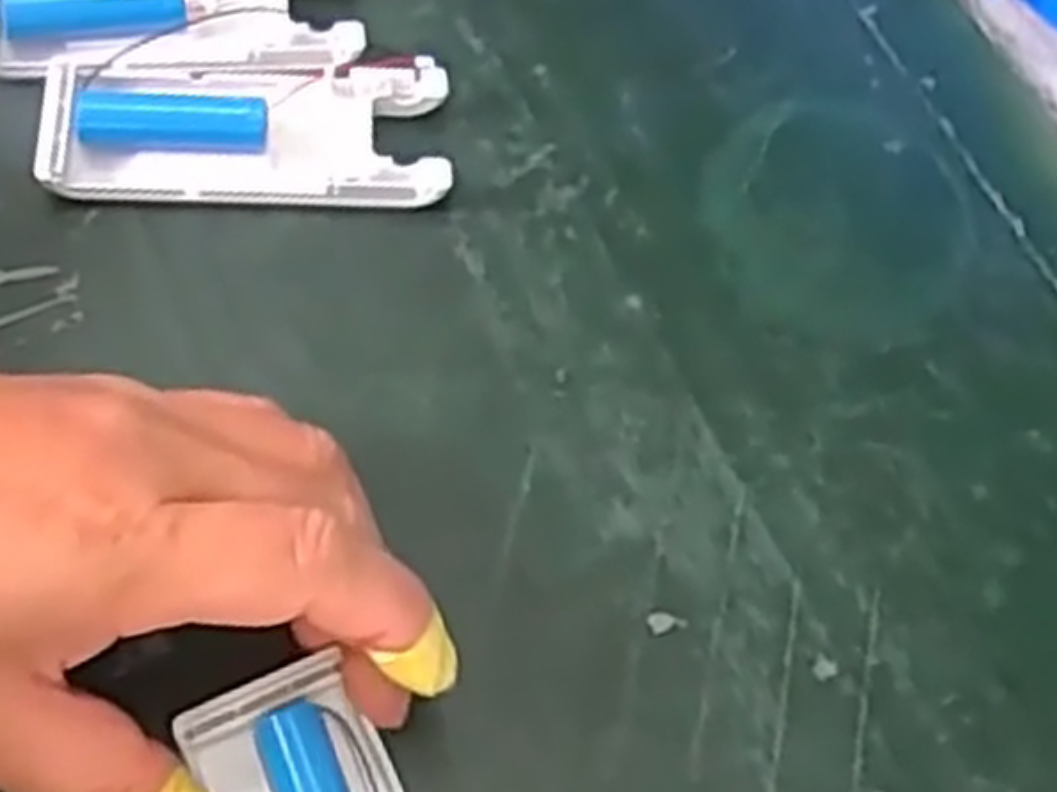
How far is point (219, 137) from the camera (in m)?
0.356
